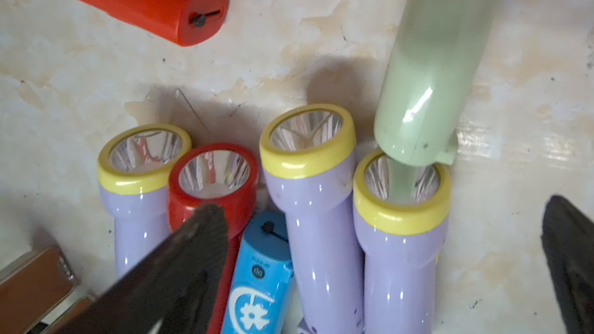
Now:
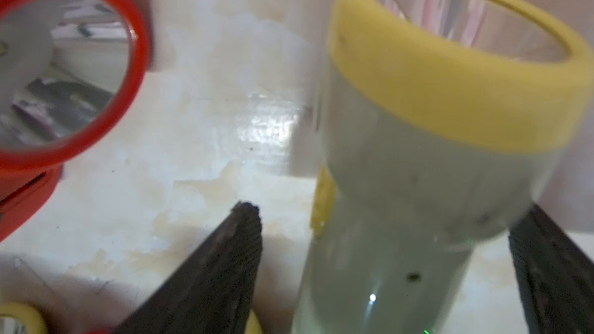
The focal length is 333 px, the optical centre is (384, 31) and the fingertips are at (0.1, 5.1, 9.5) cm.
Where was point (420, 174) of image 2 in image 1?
out of view
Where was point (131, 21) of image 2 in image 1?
out of view
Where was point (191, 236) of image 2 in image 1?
[306, 61]
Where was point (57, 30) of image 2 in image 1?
out of view
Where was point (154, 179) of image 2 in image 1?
[287, 18]
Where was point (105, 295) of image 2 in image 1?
[236, 116]
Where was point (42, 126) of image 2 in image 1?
out of view
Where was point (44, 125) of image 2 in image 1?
out of view
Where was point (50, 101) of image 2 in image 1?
out of view
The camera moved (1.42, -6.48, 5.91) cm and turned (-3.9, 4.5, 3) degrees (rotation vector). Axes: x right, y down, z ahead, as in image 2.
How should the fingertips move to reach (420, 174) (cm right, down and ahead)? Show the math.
Match in image 1: out of view, so can't triangulate
Depth: about 4.8 cm
Right of the camera = (x - centre x) * depth / focal length = (420 - 384) * 4.8 / 333 = 0.5 cm
Down from the camera = (y - centre y) * depth / focal length = (174 - 31) * 4.8 / 333 = 2.1 cm
Offset = (right, down, depth) - fingertips = (0.5, 2.1, 4.8) - (0.1, 5.1, 9.5) = (0.4, -3.0, -4.7) cm
Between the fingers? no
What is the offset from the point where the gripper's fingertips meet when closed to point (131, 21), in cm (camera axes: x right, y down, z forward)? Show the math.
Match in image 1: out of view, so can't triangulate
Depth: about 9.4 cm
Right of the camera = (x - centre x) * depth / focal length = (131 - 384) * 9.4 / 333 = -7.1 cm
Down from the camera = (y - centre y) * depth / focal length = (21 - 31) * 9.4 / 333 = -0.3 cm
Offset = (right, down, depth) - fingertips = (-7.1, -0.3, 9.4) - (0.1, 5.1, 9.5) = (-7.2, -5.4, -0.1) cm
Between the fingers? no
